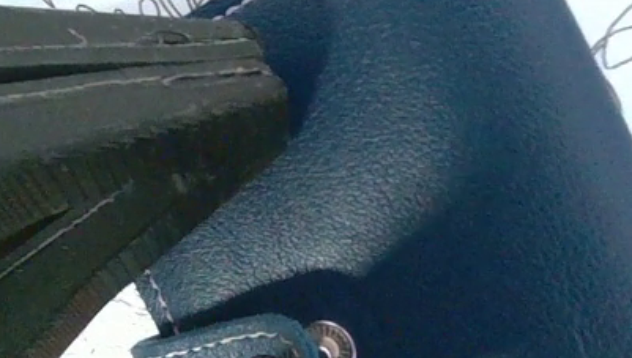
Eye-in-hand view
Checking: how far is the point at x=336, y=287 from my camera right now?
It's about 0.10 m away.

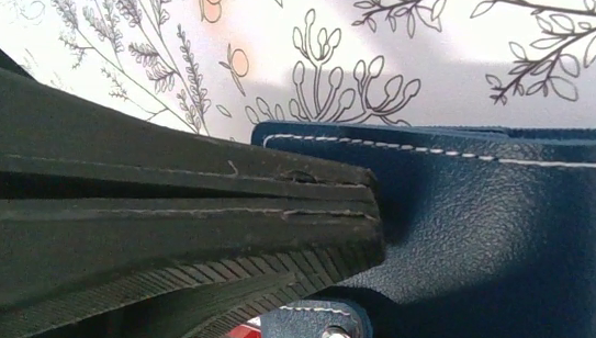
Checking: how far is the point at x=109, y=316 from my camera right now?
It's about 0.10 m away.

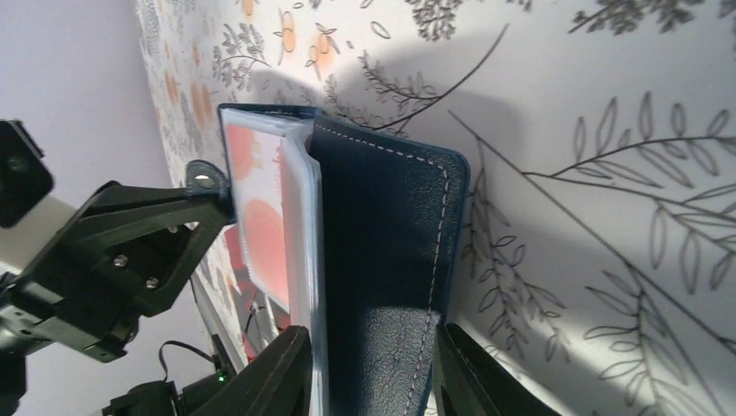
Checking: how far is the point at x=505, y=111 from my camera right now?
It's about 0.08 m away.

